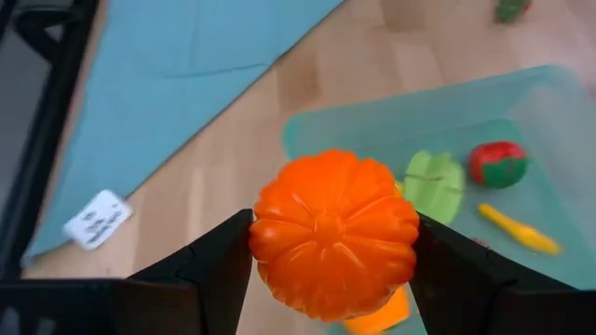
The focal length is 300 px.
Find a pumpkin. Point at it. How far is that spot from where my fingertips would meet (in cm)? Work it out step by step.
Where the fingertips would meet: at (328, 223), depth ≈ 11.0 cm
Pumpkin: at (333, 228), depth ≈ 8.2 cm
Ahead = object depth − fingertip depth = 8.2 − 11.0 = -2.8 cm
Right of the fingertips ≈ -0.1 cm
Down from the fingertips ≈ -0.3 cm
Straight-line distance = √(ahead² + right² + down²) = √((-2.8)² + (-0.1)² + (-0.3)²) = 2.8 cm
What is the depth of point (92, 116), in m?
0.334
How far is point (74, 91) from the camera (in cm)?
35.1
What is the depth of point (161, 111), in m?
0.334
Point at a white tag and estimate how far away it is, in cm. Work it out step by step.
Position in the image: (91, 226)
Edges: (85, 207), (111, 234)
Size in the image = √((111 − 85)² + (234 − 207)²) = 37 px
Real size ≈ 3.5 cm
Distance from the camera = focal length × real size ÷ size in the image = 300 × 3.5 ÷ 37 = 28.4 cm
